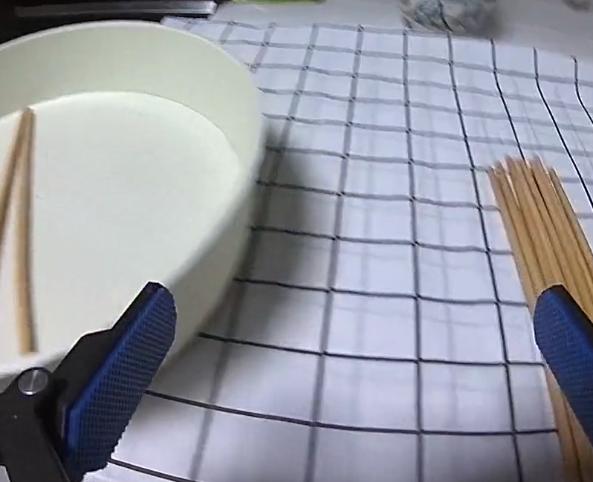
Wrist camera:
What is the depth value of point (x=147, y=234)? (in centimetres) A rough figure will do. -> 24 cm
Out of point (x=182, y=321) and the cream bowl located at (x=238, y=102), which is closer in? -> Point (x=182, y=321)
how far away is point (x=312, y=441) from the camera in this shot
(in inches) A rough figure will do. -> 7 in
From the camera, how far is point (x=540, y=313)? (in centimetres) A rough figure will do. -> 11 cm
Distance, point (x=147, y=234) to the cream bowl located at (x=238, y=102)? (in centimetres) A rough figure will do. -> 9 cm
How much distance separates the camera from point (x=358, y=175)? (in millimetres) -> 308 mm
